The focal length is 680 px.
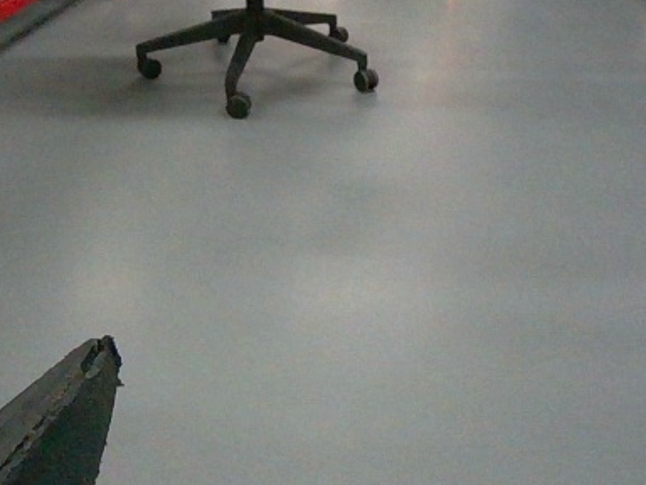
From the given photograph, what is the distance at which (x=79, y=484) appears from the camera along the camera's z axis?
0.09 metres

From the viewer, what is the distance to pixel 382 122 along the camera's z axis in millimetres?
1563

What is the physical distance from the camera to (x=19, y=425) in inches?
3.11

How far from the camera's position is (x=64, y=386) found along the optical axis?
86 millimetres

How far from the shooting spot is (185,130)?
1524 millimetres

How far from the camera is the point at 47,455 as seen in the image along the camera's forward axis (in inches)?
3.16

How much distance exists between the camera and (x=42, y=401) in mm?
83

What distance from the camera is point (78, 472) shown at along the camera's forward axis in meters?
0.09
